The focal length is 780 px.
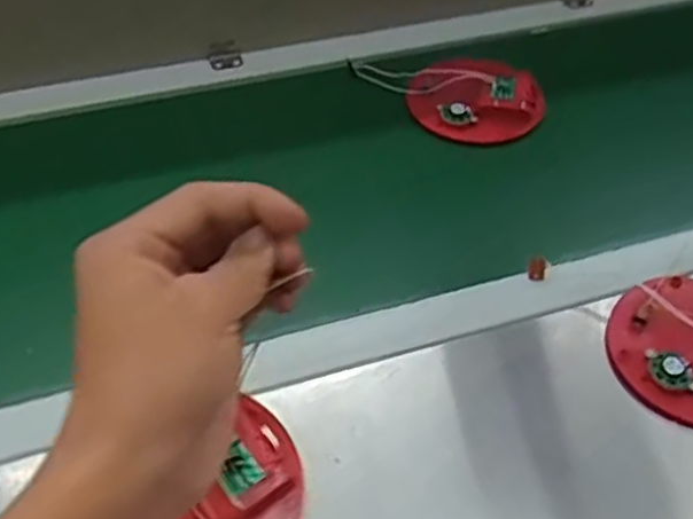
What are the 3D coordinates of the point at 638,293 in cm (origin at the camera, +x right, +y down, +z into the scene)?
(20.4, 2.4, 53.8)

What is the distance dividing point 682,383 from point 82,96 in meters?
0.618

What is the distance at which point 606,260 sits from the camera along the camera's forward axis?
589mm

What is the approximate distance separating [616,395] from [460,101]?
32.2 cm

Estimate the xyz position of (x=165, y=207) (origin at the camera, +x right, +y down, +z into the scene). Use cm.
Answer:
(-6.9, -2.0, 30.5)

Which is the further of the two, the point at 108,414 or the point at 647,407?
the point at 647,407

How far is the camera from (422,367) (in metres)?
0.513

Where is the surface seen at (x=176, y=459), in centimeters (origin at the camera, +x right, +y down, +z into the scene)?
(-5.9, 6.9, 26.9)

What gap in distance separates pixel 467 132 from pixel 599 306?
0.716ft

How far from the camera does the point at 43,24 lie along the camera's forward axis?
79.8 cm

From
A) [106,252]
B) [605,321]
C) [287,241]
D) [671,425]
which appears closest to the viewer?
[106,252]

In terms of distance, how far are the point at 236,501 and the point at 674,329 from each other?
0.319 m

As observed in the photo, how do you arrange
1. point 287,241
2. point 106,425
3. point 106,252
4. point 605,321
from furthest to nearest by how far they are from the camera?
point 605,321 > point 287,241 > point 106,252 > point 106,425

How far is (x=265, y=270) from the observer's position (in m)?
0.312

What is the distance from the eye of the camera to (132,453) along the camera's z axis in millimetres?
257

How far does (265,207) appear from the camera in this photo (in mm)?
313

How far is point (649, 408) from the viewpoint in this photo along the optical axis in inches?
19.51

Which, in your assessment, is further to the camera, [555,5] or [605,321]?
[555,5]

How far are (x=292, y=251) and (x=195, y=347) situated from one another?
0.238ft

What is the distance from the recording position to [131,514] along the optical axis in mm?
263

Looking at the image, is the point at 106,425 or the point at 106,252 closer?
the point at 106,425

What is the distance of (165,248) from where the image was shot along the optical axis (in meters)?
0.303

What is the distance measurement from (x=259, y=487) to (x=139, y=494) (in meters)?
0.125
